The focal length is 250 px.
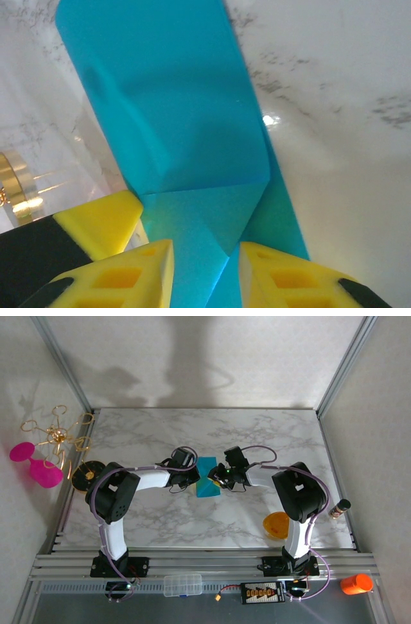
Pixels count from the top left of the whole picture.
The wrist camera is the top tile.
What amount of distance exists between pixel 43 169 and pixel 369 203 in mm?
299

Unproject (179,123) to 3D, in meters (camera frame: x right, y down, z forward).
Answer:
(-0.010, -0.013, 0.099)

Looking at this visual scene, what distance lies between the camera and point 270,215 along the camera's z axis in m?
0.082

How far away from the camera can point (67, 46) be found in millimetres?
141

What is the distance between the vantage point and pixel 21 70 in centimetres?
21.7

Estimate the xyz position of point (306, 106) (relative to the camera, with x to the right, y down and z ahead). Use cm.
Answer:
(2.6, -1.3, 6.4)

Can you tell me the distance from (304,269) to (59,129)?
0.649ft

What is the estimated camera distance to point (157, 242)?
0.086 metres

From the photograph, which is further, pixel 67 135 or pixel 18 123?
pixel 18 123

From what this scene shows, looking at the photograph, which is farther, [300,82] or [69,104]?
[69,104]

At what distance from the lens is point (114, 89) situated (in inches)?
4.78

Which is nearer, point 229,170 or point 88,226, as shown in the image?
point 229,170

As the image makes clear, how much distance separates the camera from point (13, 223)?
0.473 metres

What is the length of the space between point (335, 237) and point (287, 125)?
34mm

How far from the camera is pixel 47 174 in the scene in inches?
10.44

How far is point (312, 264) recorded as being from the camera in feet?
0.234

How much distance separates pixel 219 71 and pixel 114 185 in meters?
0.112
